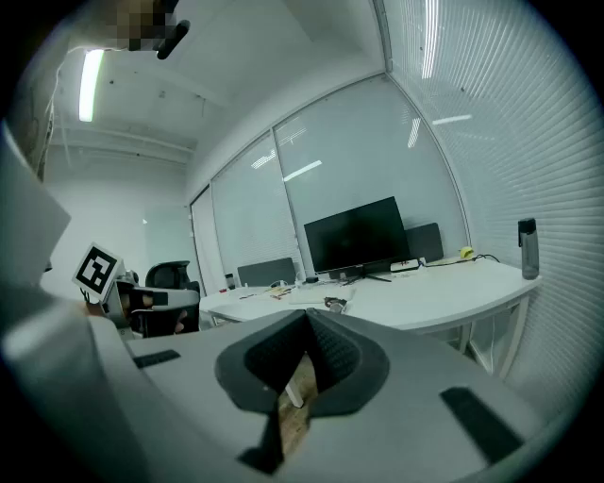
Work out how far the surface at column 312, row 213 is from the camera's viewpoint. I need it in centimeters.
about 115.3 centimeters
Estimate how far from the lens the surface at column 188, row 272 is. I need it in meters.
about 2.075 meters
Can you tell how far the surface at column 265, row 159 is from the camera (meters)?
about 1.360 meters
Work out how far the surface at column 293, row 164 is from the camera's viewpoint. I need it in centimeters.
about 121.3 centimeters
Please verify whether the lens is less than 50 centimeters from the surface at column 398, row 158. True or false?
false
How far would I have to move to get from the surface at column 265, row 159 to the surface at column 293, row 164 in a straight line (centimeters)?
about 37.8 centimeters
